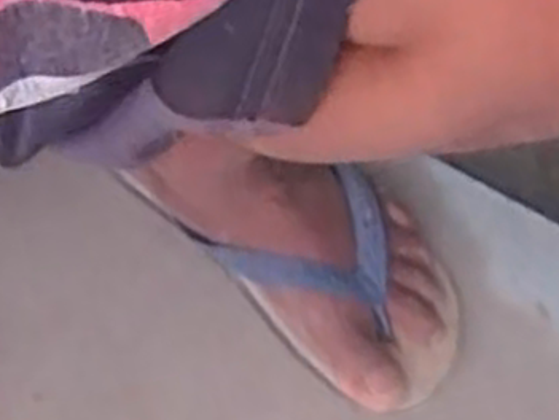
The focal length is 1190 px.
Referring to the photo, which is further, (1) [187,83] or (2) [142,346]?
(2) [142,346]

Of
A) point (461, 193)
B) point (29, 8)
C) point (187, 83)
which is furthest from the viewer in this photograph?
point (461, 193)

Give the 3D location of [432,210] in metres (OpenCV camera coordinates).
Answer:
(0.088, 0.001, 0.703)

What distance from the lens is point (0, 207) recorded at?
0.701 m

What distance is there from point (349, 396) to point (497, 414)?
0.272 feet

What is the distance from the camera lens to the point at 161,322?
66.8cm

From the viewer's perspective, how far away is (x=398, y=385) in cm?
64.7

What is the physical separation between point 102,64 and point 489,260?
46.9 centimetres

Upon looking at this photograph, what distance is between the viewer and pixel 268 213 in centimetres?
62.3

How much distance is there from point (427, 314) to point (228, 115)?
32.4 centimetres

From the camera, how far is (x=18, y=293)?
0.673m

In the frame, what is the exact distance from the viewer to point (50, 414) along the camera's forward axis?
63.7 cm

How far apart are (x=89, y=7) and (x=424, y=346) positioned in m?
0.439

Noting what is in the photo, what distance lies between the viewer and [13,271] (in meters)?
0.682

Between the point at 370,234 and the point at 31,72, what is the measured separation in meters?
0.403

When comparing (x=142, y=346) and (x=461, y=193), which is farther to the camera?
(x=461, y=193)

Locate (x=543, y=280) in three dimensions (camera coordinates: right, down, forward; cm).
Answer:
(15.2, 4.1, 70.6)

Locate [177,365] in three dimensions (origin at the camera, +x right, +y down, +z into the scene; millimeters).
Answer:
(-56, 86, 657)

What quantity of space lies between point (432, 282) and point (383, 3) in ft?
1.214

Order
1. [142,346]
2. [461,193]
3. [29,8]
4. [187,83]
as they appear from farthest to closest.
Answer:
[461,193]
[142,346]
[187,83]
[29,8]

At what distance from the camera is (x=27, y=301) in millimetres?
672

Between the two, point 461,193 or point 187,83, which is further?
point 461,193

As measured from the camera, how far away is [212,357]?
66.1 cm
